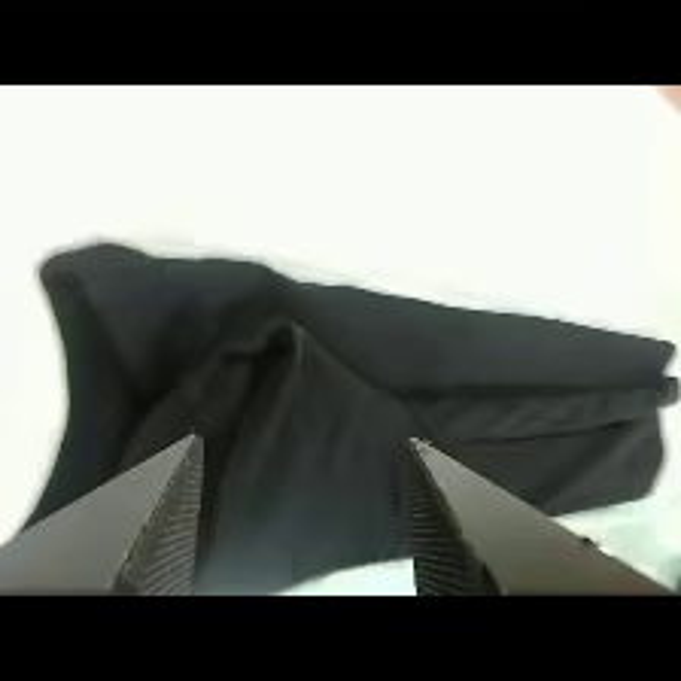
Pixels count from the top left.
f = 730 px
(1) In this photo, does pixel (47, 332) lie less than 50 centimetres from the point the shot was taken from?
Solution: Yes.
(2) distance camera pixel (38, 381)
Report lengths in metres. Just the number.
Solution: 0.290
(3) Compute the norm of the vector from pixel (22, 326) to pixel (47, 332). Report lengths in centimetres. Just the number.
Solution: 1.0
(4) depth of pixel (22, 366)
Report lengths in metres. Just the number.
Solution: 0.285
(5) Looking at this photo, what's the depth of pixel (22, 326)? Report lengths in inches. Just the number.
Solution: 11.1
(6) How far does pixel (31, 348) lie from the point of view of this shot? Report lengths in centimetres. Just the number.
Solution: 28.6
